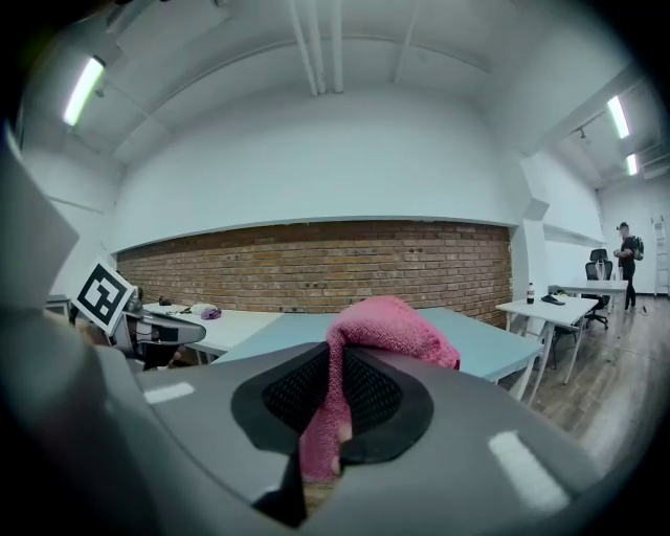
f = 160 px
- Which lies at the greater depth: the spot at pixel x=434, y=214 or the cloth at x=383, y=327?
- The spot at pixel x=434, y=214 sits farther back.
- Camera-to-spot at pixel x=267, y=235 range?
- 45.3 in or so.
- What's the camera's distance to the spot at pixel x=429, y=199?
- Its depth is about 38.4 in.
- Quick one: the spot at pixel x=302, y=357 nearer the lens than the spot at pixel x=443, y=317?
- Yes.
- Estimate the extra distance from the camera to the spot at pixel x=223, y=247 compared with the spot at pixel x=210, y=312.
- Looks like 12.0 in.
